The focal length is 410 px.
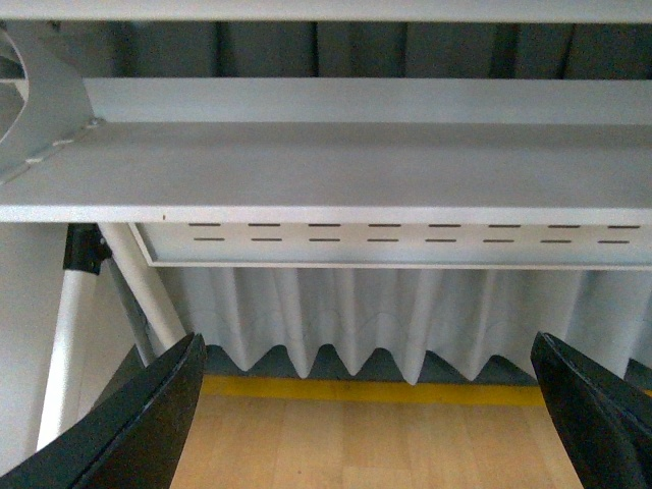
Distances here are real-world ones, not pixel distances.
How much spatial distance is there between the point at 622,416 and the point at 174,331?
0.643 meters

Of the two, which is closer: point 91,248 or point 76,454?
point 76,454

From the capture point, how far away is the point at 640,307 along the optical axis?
0.696m

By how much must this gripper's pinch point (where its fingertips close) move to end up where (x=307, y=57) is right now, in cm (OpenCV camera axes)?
(-3.6, -30.2, 48.6)

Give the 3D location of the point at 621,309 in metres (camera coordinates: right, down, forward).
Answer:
(0.512, 0.101, 0.695)

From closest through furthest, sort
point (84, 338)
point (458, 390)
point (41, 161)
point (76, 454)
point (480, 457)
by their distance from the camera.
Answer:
point (76, 454)
point (41, 161)
point (84, 338)
point (480, 457)
point (458, 390)

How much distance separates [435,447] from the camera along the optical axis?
709 mm

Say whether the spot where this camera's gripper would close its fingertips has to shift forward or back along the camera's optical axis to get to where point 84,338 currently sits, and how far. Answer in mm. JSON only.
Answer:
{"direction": "forward", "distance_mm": 442}

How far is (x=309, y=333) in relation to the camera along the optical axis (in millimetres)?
786

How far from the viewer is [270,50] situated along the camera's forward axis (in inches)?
23.02

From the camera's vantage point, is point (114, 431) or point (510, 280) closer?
point (114, 431)

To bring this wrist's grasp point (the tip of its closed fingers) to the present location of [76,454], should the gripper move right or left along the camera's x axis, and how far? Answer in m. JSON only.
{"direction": "left", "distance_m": 0.047}

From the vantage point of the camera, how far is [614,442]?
74mm

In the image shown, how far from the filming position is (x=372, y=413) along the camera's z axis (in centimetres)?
77.6

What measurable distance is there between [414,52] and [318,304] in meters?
0.448

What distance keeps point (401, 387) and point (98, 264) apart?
1.975 feet

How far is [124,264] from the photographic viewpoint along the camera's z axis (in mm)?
576

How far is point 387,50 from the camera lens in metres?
0.580

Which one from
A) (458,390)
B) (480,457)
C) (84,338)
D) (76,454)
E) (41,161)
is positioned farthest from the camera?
(458,390)

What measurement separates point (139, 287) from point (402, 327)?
46.1 cm

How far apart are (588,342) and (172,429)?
78.3 cm

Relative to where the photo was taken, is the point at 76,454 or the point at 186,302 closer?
the point at 76,454

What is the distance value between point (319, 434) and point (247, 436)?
0.131m

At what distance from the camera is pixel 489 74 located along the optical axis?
59.1 cm

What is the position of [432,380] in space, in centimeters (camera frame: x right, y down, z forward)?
(22.0, 26.8, 83.5)

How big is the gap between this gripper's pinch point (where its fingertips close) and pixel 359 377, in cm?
78.2

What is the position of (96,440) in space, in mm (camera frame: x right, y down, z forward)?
(-37, 31, 65)
